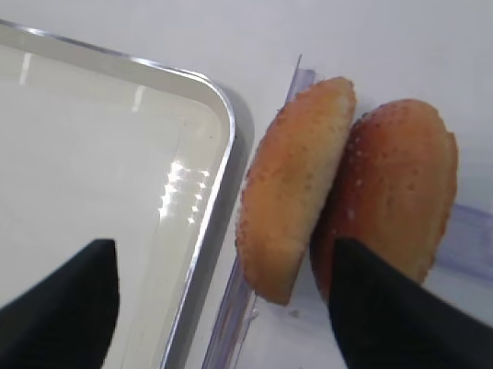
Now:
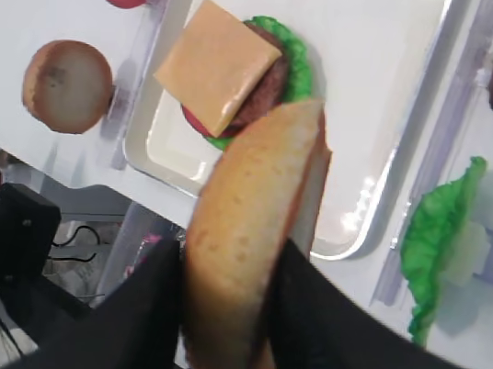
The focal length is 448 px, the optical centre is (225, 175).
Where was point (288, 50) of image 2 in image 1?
out of view
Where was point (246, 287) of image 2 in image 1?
moved
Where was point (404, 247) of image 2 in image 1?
out of view
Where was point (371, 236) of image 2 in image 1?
out of view
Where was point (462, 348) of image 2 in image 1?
out of view
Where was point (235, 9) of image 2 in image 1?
out of view
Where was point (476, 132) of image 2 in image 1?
out of view
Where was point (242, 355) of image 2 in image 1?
moved
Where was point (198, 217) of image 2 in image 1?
moved
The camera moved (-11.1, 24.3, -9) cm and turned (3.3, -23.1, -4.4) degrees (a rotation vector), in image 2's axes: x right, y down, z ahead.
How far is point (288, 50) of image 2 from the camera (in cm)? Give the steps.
In image 1: out of view, so can't triangulate
Depth by eye ≈ 36.9 cm
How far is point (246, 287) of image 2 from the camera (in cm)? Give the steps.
In image 1: it moved, so can't triangulate
Depth by eye ≈ 9.8 cm
